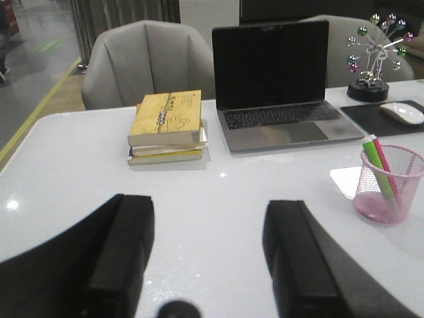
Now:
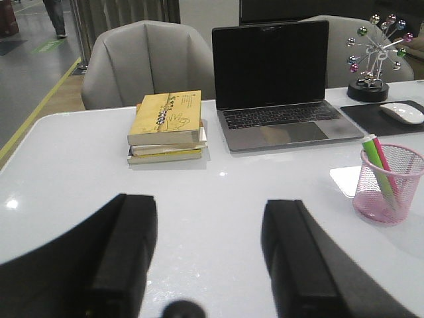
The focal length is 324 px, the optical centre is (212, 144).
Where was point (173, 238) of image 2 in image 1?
[173, 239]
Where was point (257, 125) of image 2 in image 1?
[257, 125]
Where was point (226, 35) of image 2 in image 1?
[226, 35]
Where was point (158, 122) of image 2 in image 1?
[158, 123]
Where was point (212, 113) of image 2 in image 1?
[213, 113]
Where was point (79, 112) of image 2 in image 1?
[79, 113]
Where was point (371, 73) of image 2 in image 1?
[371, 73]
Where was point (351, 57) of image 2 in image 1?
[351, 57]
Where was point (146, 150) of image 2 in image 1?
[146, 150]
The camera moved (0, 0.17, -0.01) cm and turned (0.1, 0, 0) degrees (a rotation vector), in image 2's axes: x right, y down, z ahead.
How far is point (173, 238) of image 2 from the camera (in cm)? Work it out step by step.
Match in image 1: (173, 239)
Lens distortion: small
Corrected for the turn = (173, 239) rotated by (-0.1, 0, 0) degrees = (173, 240)
Shift in y = 240 - 238 = 2 px, too small to triangulate
Depth by eye ≈ 49.6 cm
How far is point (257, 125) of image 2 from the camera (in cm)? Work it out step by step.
Match in image 1: (257, 125)
Lens distortion: small
Corrected for the turn = (257, 125) rotated by (-0.1, 0, 0) degrees = (257, 126)
Shift in y = 126 - 125 = 1 px, too small to triangulate
Depth by eye ≈ 78.1 cm
